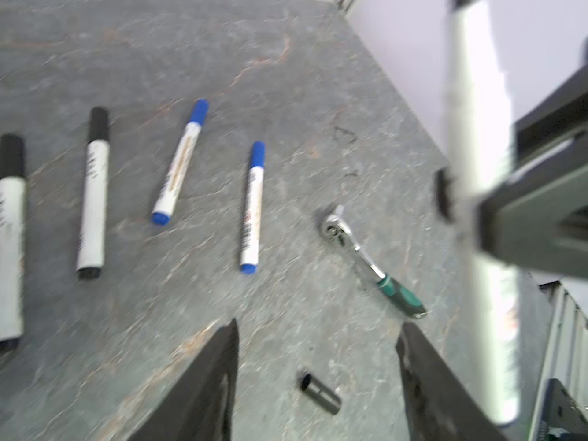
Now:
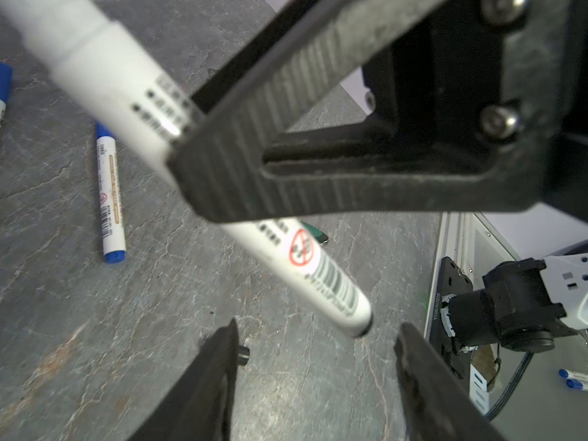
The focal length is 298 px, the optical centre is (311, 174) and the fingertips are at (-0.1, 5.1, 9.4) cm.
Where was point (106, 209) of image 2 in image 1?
[249, 226]
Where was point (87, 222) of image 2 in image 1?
[232, 233]
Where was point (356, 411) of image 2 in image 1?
out of view
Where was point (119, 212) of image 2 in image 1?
[258, 231]
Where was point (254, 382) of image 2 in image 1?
[339, 437]
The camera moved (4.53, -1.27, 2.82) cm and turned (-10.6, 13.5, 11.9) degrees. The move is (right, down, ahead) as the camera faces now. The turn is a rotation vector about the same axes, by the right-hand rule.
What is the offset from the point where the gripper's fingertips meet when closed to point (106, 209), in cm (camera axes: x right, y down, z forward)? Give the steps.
In image 1: (249, 226)
Lens distortion: small
With the camera's turn undone = (249, 226) rotated by (10.6, -13.5, -11.9) degrees = (180, 192)
Disparity in x = 180 - 106 = 74 px
Pixels from centre = 180 - 311 = -131 px
Depth = (focal length × move right - pixels from centre × move ahead) / disparity = (298 × 4.53 - (-131) × 2.82) / 74 = (1349.94 - (-369.42)) / 74 = 1719.36 / 74 = 23.2 cm
Right of the camera ≈ -16.1 cm
Down from the camera ≈ 2.5 cm
From the fingertips = (right, down, depth) - fingertips = (-16.1, 2.5, 23.2) - (-0.1, 5.1, 9.4) = (-16.0, -2.6, 13.8) cm
Is that point where the fingertips would close? no
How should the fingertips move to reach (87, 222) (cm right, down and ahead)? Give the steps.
In image 1: (232, 233)
Lens distortion: small
With the camera's turn undone = (232, 233) rotated by (10.6, -13.5, -11.9) degrees = (163, 204)
Disparity in x = 163 - 87 = 76 px
Pixels from centre = 163 - 311 = -148 px
Depth = (focal length × move right - pixels from centre × move ahead) / disparity = (298 × 4.53 - (-148) × 2.82) / 76 = (1349.94 - (-417.36)) / 76 = 1767.3 / 76 = 23.3 cm
Right of the camera ≈ -17.6 cm
Down from the camera ≈ 3.5 cm
From the fingertips = (right, down, depth) - fingertips = (-17.6, 3.5, 23.3) - (-0.1, 5.1, 9.4) = (-17.5, -1.6, 13.9) cm
Is that point where the fingertips would close? no
